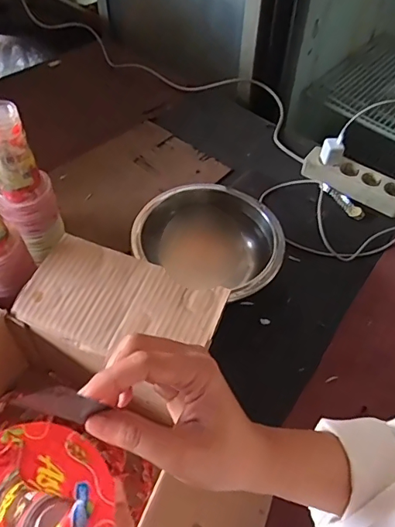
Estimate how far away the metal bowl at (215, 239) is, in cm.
71.6
